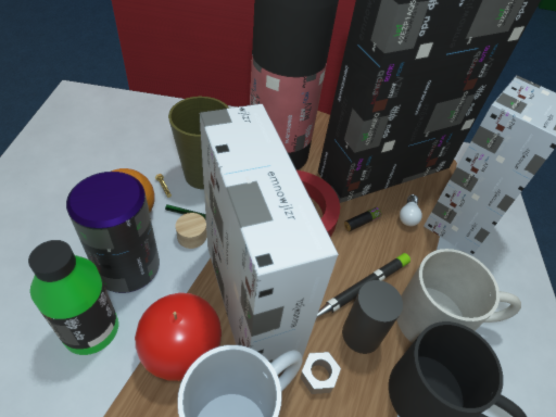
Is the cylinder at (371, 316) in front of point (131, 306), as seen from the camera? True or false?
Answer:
True
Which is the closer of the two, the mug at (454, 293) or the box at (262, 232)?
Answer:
box
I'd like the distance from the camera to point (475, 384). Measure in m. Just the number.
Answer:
0.40
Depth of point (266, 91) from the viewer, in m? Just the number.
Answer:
0.50
